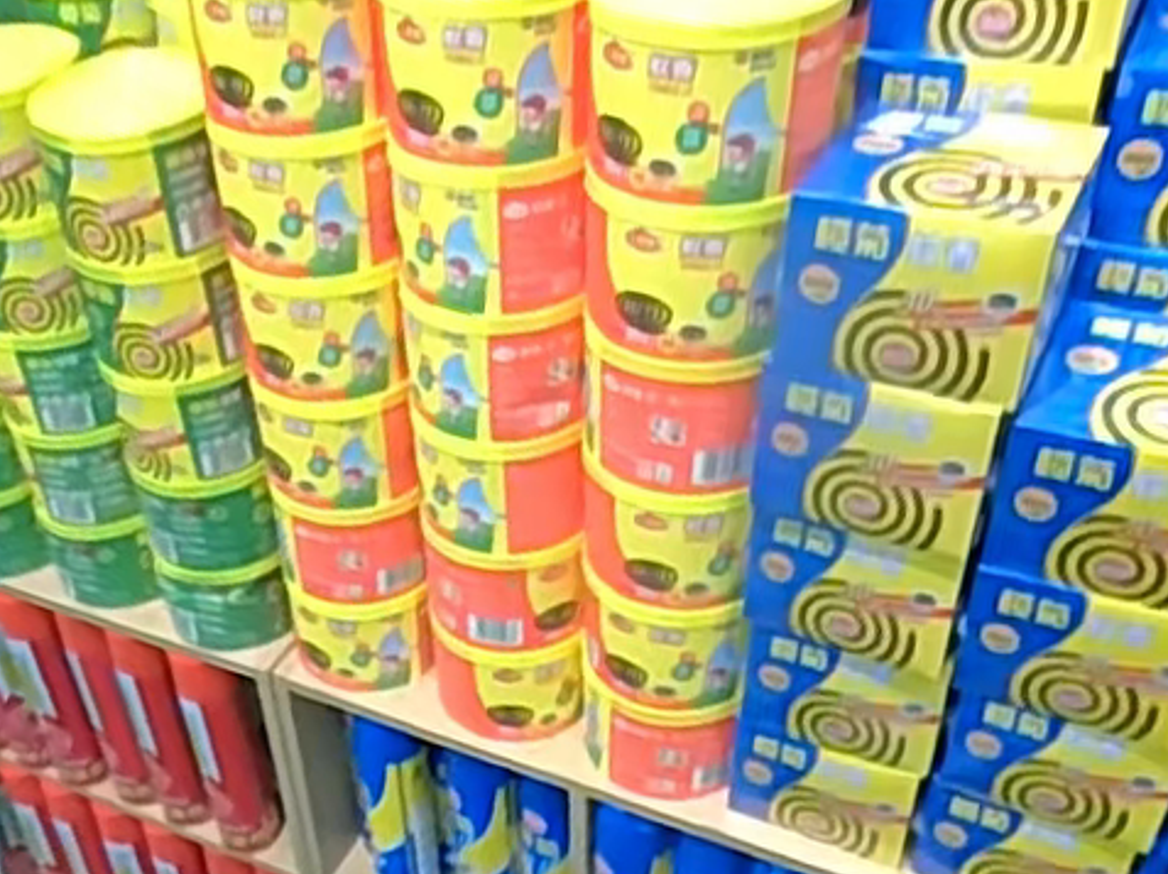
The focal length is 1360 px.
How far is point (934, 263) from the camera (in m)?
0.714
